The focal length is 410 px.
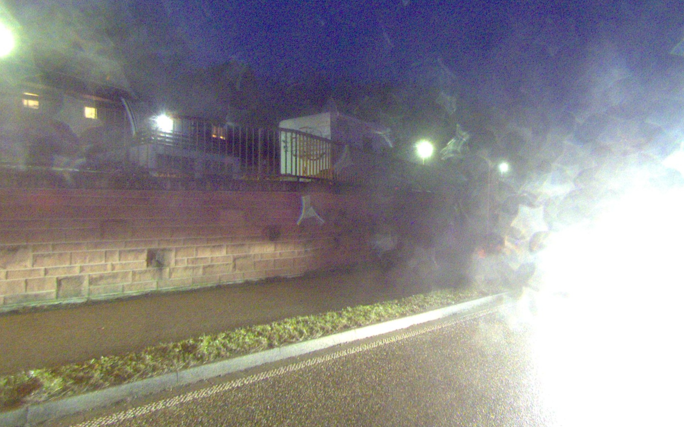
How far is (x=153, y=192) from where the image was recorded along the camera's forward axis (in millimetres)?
6286

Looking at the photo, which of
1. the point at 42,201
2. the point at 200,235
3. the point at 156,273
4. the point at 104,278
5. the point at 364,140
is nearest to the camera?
the point at 42,201

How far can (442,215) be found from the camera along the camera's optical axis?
53.1ft

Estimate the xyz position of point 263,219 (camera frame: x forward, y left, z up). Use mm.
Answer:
(7495, 1419, -101)

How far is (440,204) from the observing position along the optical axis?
16.1 m

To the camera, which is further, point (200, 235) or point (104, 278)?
point (200, 235)

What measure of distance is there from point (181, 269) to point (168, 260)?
264 mm

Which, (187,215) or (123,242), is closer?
(123,242)

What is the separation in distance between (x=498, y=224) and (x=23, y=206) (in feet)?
81.7

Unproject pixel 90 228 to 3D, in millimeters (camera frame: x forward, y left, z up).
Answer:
(5716, 3519, -194)

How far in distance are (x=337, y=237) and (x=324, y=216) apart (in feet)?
2.21

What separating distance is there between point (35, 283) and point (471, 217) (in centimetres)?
1801

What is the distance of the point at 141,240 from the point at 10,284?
63.8 inches

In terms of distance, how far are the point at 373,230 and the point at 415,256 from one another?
1.97 meters

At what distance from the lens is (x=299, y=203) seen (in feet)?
26.2

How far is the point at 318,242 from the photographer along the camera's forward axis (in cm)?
853

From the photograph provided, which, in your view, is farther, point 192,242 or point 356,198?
point 356,198

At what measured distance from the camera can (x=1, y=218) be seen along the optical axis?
5.12 metres

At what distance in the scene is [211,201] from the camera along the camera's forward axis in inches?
271

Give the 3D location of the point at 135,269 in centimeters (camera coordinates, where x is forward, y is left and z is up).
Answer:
(611, 308, -80)

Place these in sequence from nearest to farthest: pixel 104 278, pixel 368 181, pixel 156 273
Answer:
pixel 104 278
pixel 156 273
pixel 368 181

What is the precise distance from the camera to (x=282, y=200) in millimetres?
7772

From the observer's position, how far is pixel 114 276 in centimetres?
589
